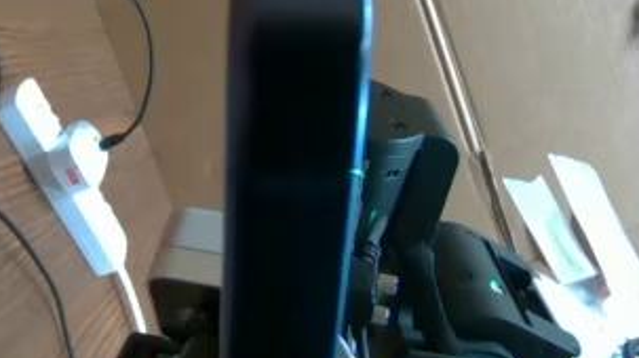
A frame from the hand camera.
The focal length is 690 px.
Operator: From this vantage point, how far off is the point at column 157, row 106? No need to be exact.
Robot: About 101 cm from the camera.
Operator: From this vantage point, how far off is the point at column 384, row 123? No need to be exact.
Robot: About 26 cm from the camera.
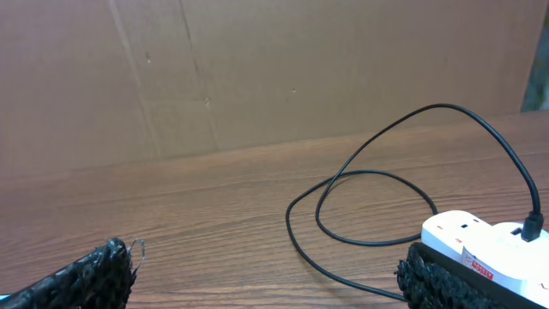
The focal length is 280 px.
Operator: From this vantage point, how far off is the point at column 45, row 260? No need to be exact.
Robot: About 41 cm from the camera.
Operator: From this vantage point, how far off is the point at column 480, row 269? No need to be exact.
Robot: About 24 cm from the camera.
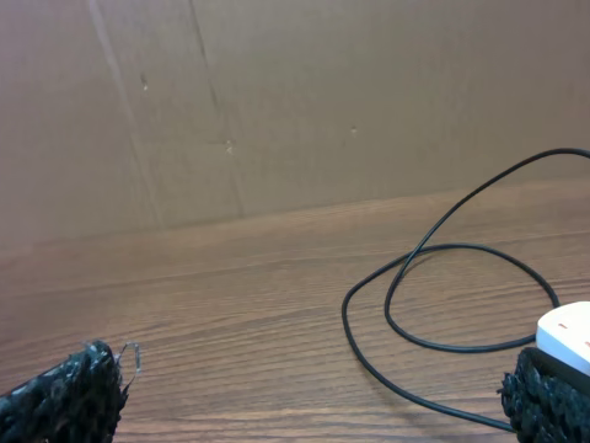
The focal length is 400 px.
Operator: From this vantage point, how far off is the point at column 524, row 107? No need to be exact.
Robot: About 55 cm from the camera.
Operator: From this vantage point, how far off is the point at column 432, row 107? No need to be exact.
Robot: About 56 cm from the camera.
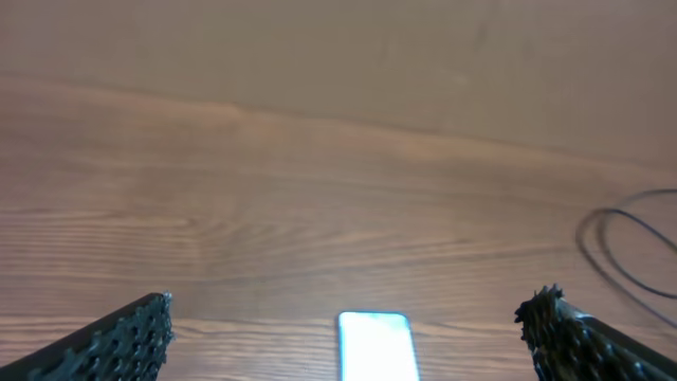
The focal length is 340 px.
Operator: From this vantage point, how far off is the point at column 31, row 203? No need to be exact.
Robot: About 38 cm from the camera.
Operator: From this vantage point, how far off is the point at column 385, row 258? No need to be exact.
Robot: About 43 cm from the camera.
